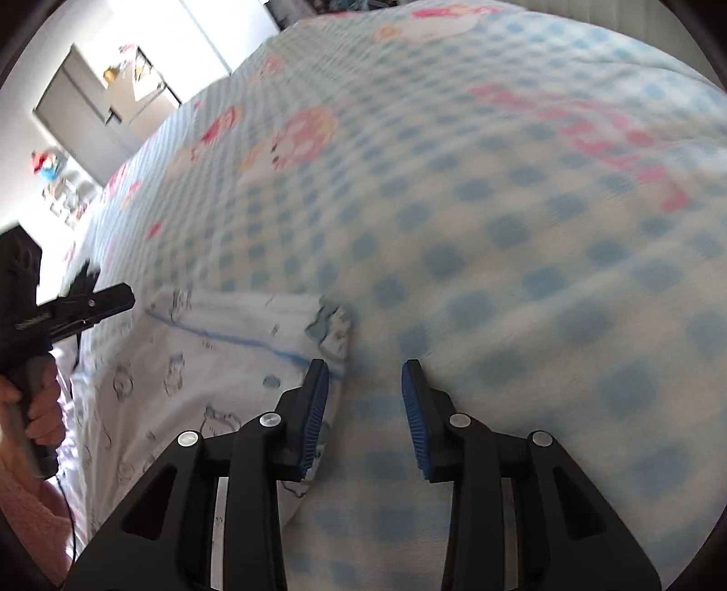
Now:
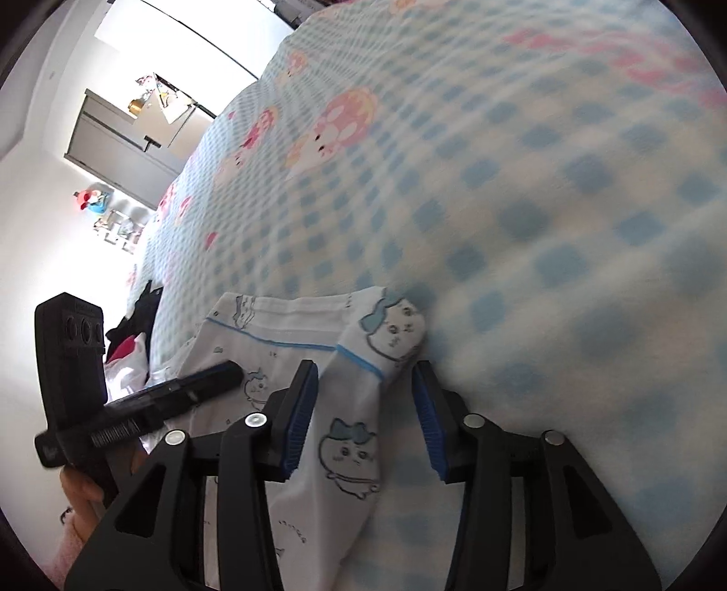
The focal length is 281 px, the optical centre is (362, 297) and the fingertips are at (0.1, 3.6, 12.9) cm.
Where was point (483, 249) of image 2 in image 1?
[408, 278]
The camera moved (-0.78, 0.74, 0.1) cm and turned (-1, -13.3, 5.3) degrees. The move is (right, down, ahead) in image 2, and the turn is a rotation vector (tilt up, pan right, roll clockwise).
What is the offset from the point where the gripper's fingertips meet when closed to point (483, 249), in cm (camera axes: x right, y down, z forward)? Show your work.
Same point in image 1: (408, 278)
Lens distortion: too large to triangulate
Estimated depth ≈ 11.9 cm
Right of the camera ≈ 5.6 cm
Down from the camera ≈ -2.2 cm
Offset = (right, down, depth) − fingertips = (5.6, -2.2, 11.9) − (0.1, 3.6, 12.9) = (5.5, -5.8, -1.0) cm
Would closing now pinch that exact spot? no
